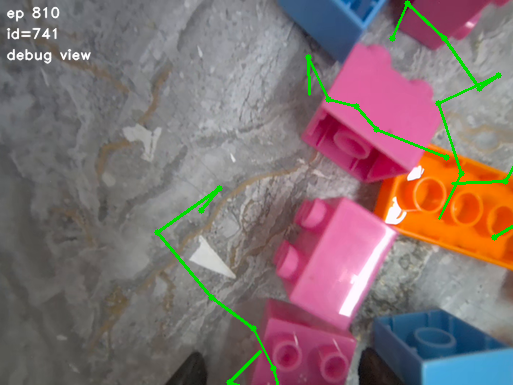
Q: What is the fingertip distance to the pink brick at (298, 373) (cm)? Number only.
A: 1.4
